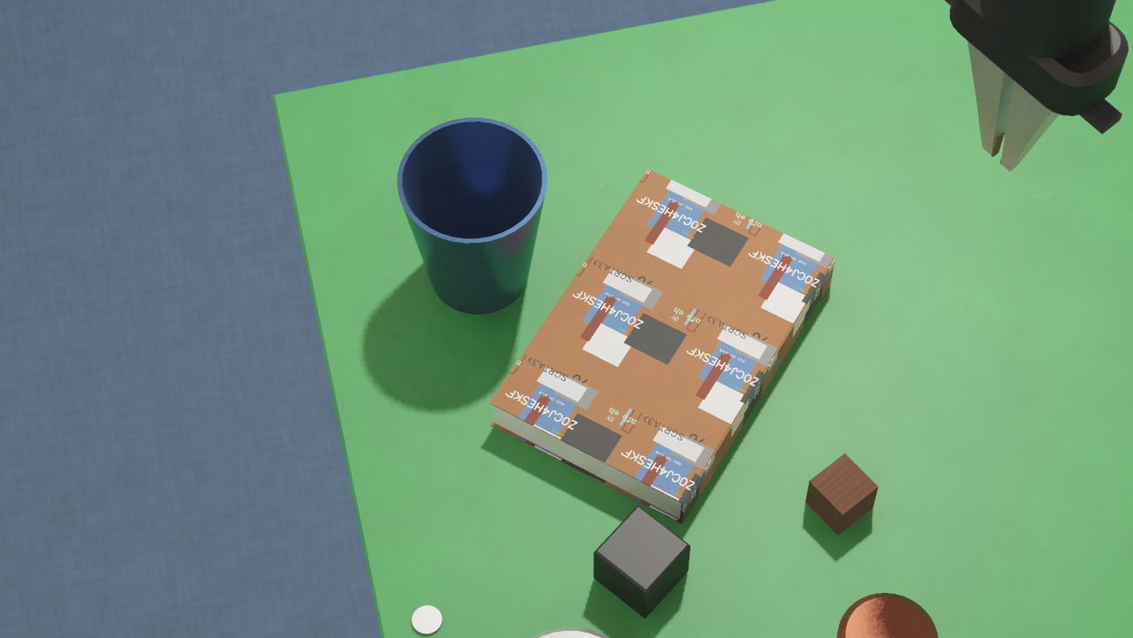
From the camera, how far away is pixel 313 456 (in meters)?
2.235

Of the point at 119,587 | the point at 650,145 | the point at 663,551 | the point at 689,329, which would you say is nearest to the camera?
the point at 663,551

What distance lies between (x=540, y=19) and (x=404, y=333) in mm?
1088

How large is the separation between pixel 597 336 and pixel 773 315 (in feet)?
0.360

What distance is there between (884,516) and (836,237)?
7.79 inches

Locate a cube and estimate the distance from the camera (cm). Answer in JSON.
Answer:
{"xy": [841, 494], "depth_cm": 137.3}

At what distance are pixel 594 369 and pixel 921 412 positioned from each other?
0.670 feet

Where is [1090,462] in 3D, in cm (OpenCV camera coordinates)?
(31.8, 8.7, 141.4)

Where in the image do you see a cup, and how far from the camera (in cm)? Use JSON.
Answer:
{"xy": [474, 201], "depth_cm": 147.4}

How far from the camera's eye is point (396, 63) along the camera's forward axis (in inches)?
97.20

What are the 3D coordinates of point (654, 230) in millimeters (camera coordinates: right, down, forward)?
(55, -55, 1466)

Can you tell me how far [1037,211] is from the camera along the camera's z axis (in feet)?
4.939

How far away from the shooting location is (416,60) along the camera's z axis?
247.0cm

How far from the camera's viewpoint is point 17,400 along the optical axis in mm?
2268

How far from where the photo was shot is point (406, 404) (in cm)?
143.8

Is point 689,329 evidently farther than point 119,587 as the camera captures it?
No

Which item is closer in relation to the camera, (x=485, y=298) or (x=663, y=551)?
(x=663, y=551)

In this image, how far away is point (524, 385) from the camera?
4.628ft

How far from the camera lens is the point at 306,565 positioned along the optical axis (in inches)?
85.74
